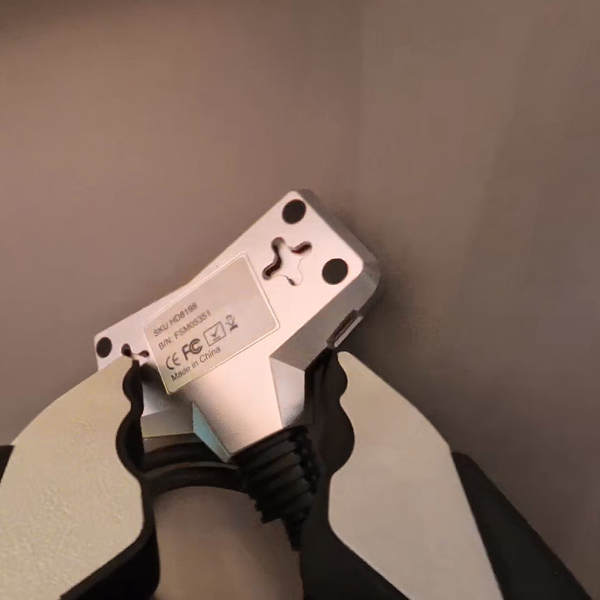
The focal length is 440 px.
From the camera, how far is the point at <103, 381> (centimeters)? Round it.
10 centimeters
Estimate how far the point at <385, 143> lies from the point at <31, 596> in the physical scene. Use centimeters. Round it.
15 centimeters
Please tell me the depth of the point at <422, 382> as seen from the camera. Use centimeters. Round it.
16 centimeters
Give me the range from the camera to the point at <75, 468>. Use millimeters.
74 millimeters
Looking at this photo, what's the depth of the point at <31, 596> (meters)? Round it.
0.05 meters
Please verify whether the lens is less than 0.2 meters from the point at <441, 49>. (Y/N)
Y
